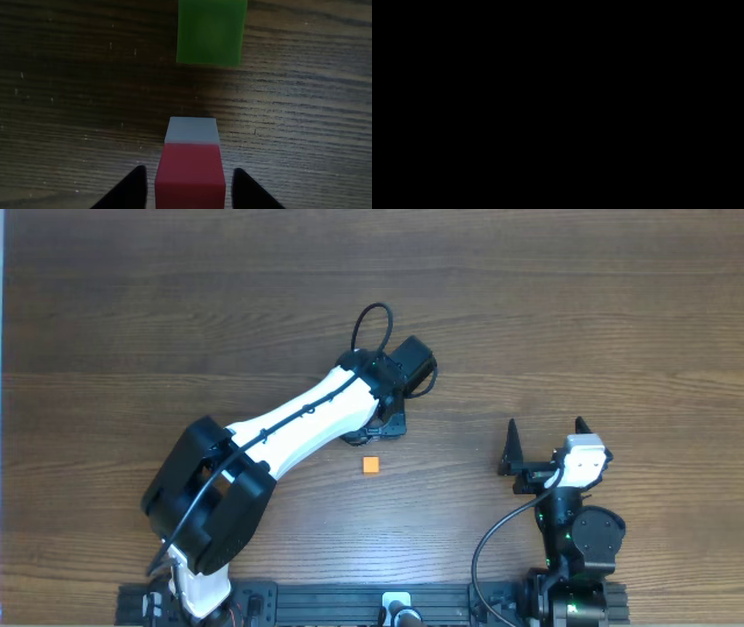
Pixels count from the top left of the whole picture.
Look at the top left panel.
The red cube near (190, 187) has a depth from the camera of 79 millimeters.
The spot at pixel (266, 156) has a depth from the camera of 134 millimeters.
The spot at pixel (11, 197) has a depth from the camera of 152 millimeters.
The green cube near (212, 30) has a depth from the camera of 87 millimeters.
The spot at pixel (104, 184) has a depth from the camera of 145 millimeters.
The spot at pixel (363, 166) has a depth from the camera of 135 millimeters.
